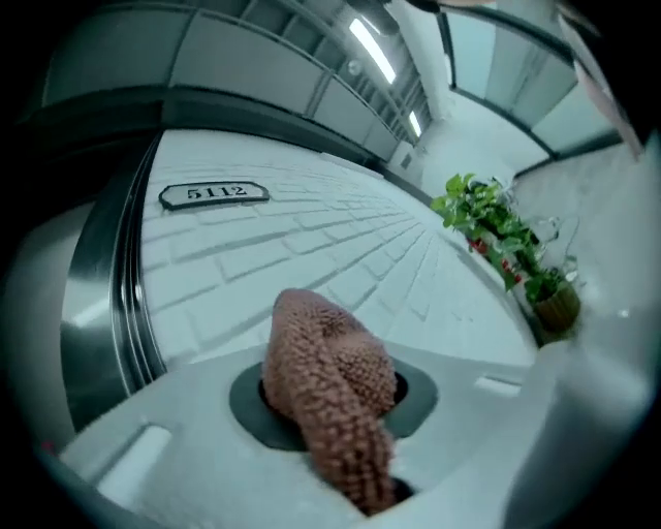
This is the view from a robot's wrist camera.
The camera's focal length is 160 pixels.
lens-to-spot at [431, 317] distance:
30.5cm
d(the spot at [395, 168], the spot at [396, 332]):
387.4cm
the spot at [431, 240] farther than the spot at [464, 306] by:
40.3cm
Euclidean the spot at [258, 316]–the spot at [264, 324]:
1.3cm
